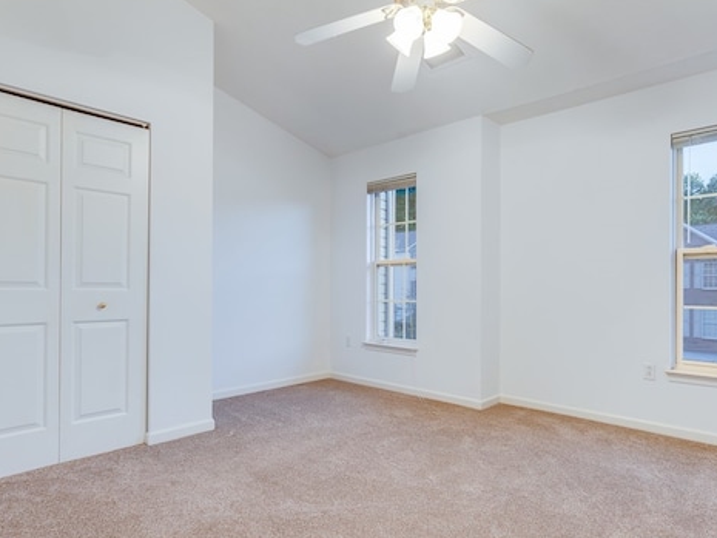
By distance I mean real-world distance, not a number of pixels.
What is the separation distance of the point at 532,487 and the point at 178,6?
3750mm

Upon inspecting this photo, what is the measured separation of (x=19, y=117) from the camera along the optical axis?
2716 millimetres

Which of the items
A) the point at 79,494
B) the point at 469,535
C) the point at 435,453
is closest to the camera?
the point at 469,535

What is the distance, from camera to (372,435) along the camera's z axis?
3188mm

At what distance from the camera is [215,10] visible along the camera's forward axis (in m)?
3.40

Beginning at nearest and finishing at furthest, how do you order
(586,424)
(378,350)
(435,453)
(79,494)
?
(79,494), (435,453), (586,424), (378,350)

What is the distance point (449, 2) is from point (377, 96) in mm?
1950

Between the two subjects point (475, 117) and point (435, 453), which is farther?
point (475, 117)

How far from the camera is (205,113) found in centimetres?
342

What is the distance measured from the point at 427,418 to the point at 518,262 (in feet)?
5.06

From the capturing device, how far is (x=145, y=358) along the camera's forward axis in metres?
3.10

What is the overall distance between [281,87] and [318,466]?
3.19m

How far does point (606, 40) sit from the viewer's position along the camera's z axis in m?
2.89

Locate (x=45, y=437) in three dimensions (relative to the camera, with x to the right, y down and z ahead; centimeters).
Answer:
(-177, 96, 273)

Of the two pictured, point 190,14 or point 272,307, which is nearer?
point 190,14

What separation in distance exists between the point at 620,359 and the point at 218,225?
361 centimetres

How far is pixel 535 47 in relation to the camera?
3086 mm

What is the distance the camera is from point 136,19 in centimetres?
313

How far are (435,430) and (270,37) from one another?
3.18 metres

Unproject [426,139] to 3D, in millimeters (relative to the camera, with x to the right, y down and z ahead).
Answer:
(650, -1208, 4335)

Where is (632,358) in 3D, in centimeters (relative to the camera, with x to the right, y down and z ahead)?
(203, 66, 324)

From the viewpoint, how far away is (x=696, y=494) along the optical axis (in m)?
2.17
